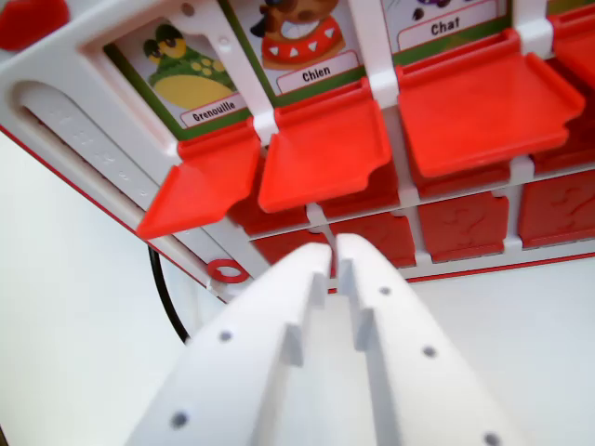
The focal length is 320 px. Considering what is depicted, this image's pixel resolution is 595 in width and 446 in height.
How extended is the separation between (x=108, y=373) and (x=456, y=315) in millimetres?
202

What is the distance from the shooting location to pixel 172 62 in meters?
0.081

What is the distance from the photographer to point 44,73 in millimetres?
77

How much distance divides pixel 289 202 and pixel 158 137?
0.166 feet

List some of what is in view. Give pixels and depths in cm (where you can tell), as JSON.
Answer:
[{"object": "black cable", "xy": [163, 297]}, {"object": "white game board", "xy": [111, 111], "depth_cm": 8.4}, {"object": "small red ring", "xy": [227, 272]}]

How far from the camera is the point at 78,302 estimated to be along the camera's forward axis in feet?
0.685

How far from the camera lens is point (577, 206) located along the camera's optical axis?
0.335ft

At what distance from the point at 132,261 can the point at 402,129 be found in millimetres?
176

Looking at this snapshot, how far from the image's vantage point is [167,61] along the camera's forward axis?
0.081 metres

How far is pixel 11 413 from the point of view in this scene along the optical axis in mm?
231

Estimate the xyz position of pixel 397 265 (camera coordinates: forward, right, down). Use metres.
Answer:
(0.133, 0.041, 0.022)

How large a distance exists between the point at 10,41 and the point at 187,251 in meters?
0.089

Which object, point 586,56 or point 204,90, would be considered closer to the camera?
point 586,56

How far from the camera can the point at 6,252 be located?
0.233 metres

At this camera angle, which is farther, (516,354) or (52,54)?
(516,354)

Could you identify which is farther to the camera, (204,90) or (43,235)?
(43,235)

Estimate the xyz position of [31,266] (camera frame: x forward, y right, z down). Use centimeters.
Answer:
(22.4, -18.6, 3.9)

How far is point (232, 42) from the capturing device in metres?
0.073
